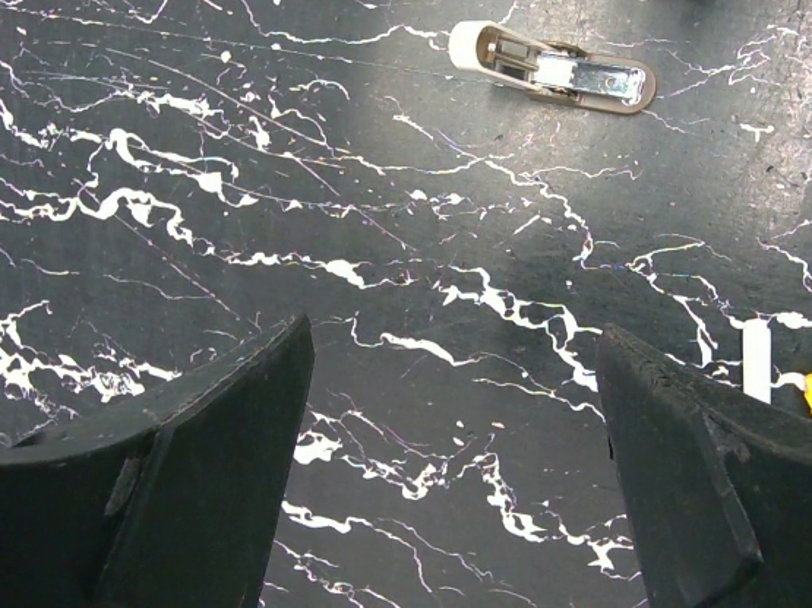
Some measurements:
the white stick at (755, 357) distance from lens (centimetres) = 30
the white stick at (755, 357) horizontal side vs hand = right
